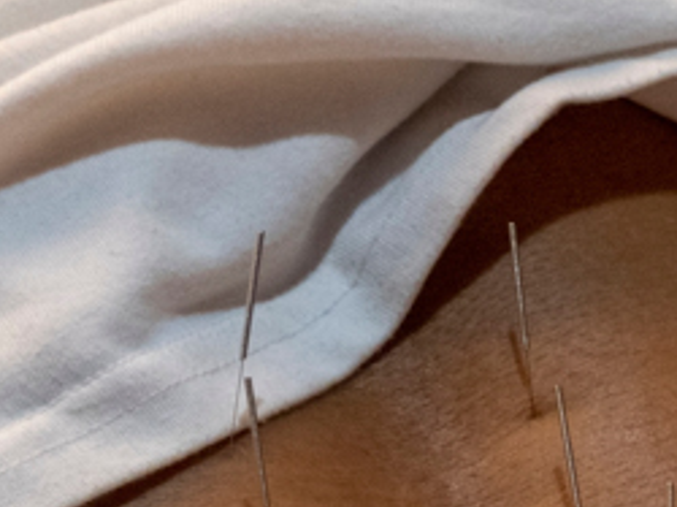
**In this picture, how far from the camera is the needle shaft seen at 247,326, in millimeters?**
442 millimeters.

